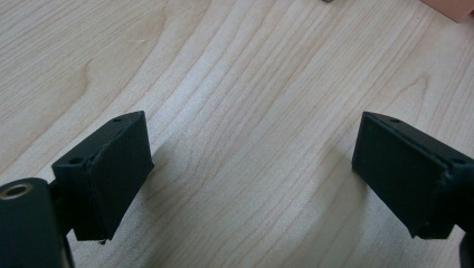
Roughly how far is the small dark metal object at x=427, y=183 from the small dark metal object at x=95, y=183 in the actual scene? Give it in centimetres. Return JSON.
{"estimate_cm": 8.9}

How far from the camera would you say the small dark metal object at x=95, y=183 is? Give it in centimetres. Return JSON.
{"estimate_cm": 6.5}

